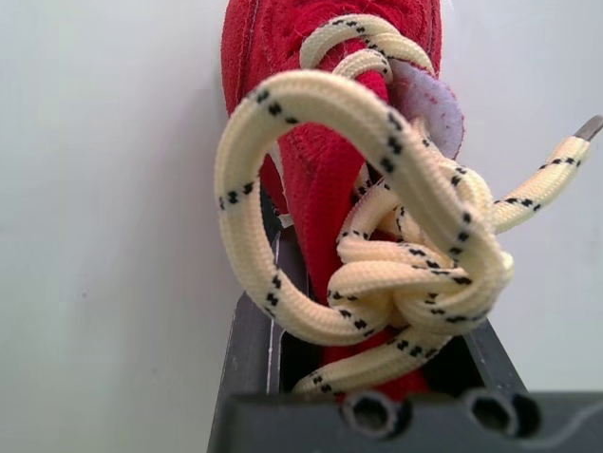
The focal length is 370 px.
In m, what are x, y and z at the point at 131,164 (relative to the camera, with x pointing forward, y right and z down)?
(0.123, -0.056, -0.021)

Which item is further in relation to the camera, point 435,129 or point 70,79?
point 70,79

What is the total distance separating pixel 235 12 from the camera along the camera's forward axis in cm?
9.5

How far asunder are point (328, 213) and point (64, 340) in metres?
0.101

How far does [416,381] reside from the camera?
0.061m

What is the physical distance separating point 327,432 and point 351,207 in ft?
0.113

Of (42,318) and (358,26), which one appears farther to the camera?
(42,318)

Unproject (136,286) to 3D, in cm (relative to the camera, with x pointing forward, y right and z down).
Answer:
(11.8, -5.3, 1.9)

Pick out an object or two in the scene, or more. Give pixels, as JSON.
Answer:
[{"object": "cream laces", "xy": [378, 235]}]

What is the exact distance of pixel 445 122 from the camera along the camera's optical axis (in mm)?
70

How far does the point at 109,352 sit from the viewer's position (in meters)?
0.114

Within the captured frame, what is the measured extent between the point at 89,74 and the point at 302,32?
90 millimetres

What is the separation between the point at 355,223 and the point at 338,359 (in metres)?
0.022

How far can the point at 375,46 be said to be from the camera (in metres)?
0.071

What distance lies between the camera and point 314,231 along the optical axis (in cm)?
6.2

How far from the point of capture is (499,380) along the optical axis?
0.057 m

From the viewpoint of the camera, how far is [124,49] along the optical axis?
0.429ft

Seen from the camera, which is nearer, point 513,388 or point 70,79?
point 513,388
